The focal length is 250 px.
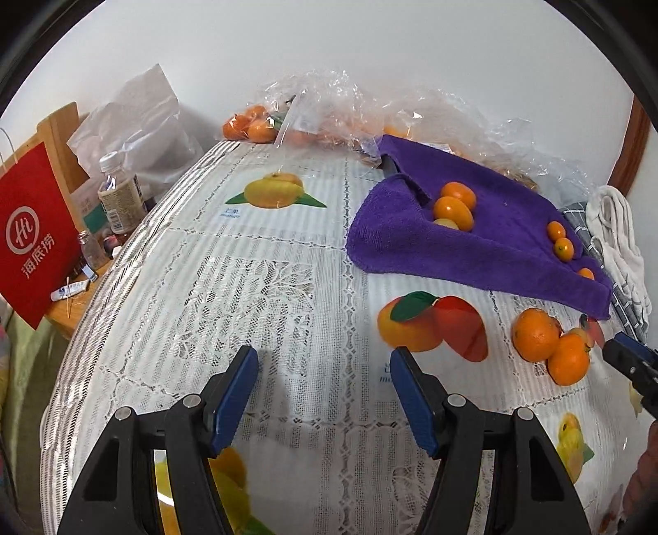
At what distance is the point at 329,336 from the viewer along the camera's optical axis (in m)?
0.137

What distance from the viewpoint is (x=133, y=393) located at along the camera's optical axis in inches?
3.77

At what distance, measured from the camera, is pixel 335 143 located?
286 mm

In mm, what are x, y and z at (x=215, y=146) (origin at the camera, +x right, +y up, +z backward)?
(-154, 194, -291)

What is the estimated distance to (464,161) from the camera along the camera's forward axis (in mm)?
289

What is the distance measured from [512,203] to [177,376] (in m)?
0.452

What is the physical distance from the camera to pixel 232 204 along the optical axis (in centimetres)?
20.2

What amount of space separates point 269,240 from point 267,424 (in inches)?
4.87

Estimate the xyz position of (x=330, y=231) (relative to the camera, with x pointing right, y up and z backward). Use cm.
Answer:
(0.4, 4.3, -19.4)

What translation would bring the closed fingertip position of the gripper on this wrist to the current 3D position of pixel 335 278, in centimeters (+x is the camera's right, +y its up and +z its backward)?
(0.7, 3.9, -3.4)

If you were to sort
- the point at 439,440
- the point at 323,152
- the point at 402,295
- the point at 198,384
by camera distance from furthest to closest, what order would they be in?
the point at 323,152 → the point at 402,295 → the point at 198,384 → the point at 439,440

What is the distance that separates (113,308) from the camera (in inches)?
4.87

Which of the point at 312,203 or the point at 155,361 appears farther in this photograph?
the point at 312,203

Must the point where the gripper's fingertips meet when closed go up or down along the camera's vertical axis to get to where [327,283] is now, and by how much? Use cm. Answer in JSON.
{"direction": "up", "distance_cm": 3.6}

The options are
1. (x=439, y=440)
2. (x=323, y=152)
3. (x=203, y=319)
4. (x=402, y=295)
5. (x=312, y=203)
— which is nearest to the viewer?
(x=439, y=440)

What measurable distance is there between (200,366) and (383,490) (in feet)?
0.359

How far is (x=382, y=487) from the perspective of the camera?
87 mm

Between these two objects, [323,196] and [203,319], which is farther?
[323,196]

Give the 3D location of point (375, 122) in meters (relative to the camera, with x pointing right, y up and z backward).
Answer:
(0.069, 0.224, -0.291)

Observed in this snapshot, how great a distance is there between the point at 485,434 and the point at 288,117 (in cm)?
35.4

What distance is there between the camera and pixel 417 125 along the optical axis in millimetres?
303

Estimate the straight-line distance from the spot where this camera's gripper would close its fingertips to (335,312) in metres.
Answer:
0.026

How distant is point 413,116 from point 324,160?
0.168 meters

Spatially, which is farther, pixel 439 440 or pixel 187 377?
pixel 187 377

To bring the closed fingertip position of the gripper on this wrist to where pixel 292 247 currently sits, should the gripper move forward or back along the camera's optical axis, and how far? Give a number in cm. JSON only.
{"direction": "forward", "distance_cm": 4.7}

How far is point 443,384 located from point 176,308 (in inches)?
6.40

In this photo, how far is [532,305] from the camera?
0.575 ft
